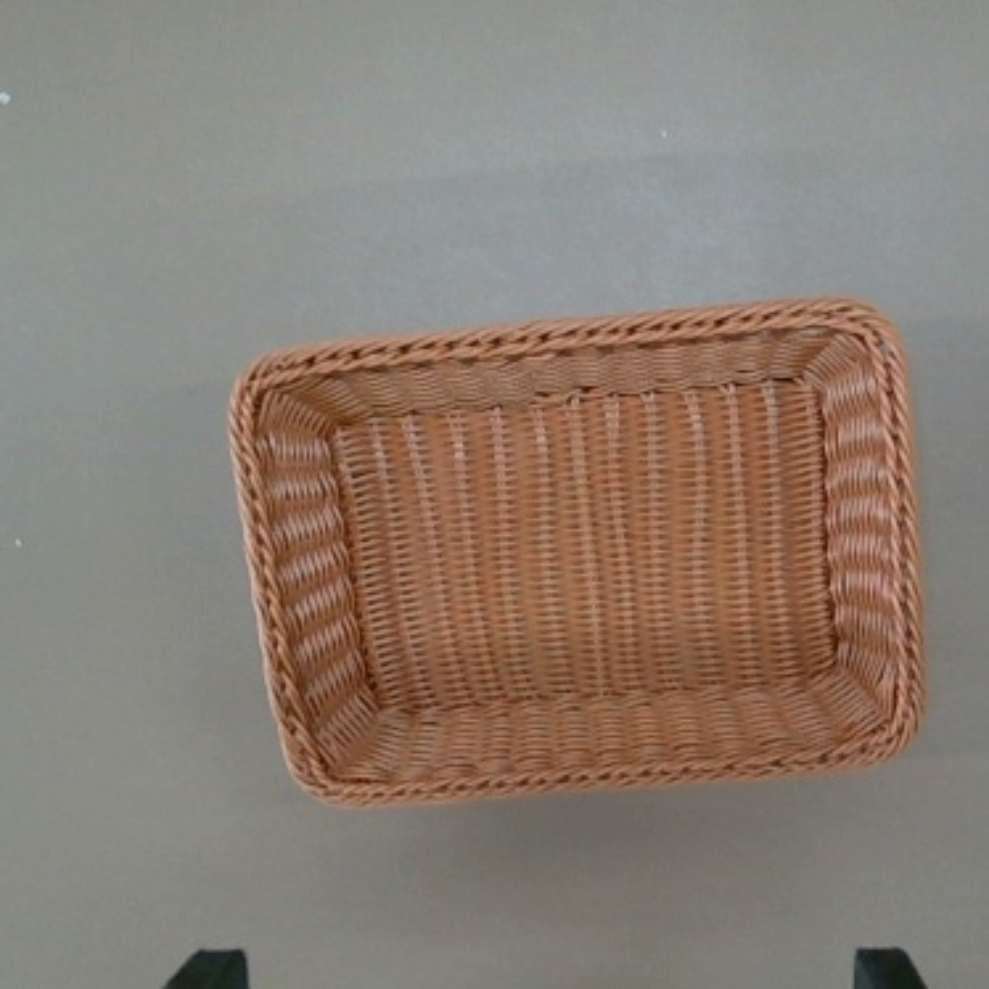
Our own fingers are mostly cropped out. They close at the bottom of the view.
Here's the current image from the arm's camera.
[request] How far would my fingertips travel in a straight line to get to the brown basket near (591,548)? Give it in mm. Roughly is fine. Number only.
[reply] 426
